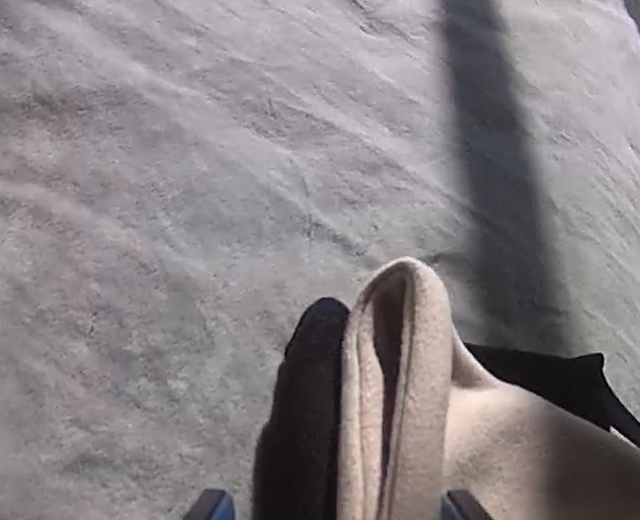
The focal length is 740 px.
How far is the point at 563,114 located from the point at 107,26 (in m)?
0.312

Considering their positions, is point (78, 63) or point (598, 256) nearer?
point (78, 63)

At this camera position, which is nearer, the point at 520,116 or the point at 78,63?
the point at 78,63

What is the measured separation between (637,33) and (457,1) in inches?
16.30

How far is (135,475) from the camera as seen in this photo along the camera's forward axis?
6.50 inches

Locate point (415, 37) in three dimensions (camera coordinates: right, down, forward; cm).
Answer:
(5.2, -12.3, 39.2)

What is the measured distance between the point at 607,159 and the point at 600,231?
9.0 centimetres

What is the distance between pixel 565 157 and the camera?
0.417m

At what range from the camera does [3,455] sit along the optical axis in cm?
14.8

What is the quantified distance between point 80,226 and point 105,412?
55 millimetres

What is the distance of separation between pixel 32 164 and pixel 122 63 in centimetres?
6.3

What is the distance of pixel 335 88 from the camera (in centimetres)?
31.4

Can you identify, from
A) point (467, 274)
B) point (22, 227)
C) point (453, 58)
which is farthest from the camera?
point (453, 58)

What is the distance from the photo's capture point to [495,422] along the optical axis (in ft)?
0.678

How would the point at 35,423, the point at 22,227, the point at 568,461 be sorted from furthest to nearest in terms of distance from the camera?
the point at 568,461
the point at 22,227
the point at 35,423

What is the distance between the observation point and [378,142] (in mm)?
306

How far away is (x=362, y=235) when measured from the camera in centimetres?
26.3

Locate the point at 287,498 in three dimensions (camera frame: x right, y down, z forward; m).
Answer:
(-0.008, 0.055, 0.165)

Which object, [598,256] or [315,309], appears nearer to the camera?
[315,309]

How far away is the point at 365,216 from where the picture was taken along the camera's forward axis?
0.272m

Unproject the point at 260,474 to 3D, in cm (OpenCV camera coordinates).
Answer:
(-1.5, 5.3, 17.9)

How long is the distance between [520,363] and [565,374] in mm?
23

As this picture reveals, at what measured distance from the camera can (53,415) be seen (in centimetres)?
16.1
